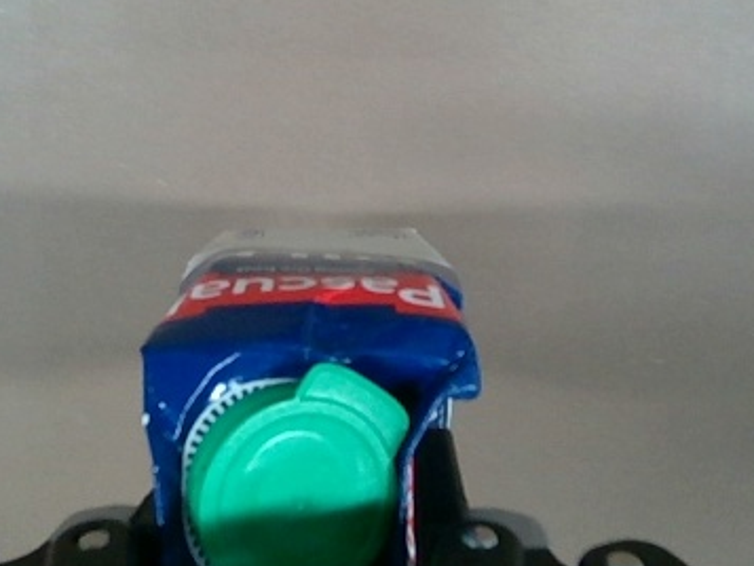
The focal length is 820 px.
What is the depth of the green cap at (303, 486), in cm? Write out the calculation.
Physical size ≈ 3.0 cm
Opposite edges: (227, 410), (373, 557)
Size in the image = √((373 - 227)² + (557 - 410)²) = 207 px
Distance = focal length × physical size / size in the image = 820 × 3.0 / 207 = 11.9 cm
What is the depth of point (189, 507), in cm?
11.7
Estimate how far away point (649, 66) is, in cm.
40.3
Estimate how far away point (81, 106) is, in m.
0.388
